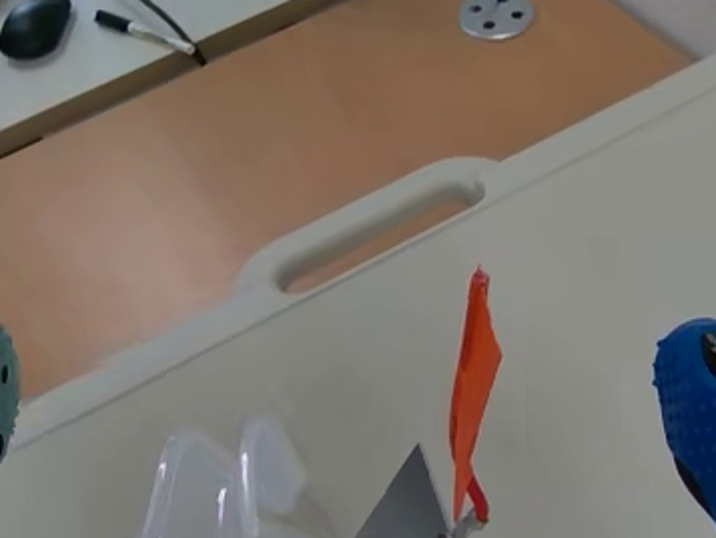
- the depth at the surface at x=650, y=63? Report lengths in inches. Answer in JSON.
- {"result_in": 27.5}
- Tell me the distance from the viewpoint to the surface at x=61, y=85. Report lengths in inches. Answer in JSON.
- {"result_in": 31.8}
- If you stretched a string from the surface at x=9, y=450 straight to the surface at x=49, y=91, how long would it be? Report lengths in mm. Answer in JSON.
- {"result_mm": 580}
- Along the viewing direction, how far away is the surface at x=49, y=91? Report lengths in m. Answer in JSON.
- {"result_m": 0.806}
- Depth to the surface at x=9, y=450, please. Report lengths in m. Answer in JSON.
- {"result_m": 0.308}
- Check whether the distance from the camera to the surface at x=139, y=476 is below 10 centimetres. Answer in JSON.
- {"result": false}
